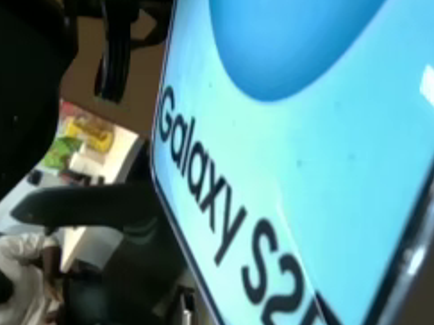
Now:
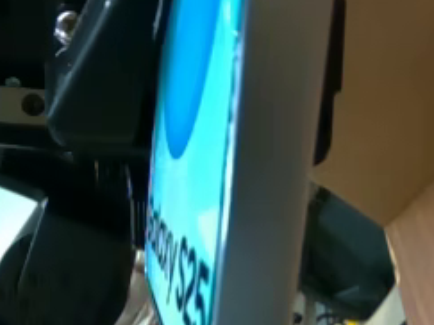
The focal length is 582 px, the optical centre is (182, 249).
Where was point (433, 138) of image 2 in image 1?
hidden
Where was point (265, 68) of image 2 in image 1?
moved
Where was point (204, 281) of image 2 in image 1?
moved
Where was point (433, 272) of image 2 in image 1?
hidden
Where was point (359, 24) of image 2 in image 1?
out of view
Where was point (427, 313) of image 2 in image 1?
hidden
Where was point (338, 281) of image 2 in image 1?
hidden
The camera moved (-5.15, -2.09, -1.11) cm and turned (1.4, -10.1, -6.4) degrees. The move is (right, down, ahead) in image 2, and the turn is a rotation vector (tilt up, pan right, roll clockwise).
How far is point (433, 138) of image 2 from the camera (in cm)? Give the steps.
Same point in image 1: hidden, so can't triangulate
Estimated depth ≈ 74.7 cm
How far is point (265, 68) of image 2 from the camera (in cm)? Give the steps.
Same point in image 1: it moved, so can't triangulate
Estimated depth ≈ 4.4 cm
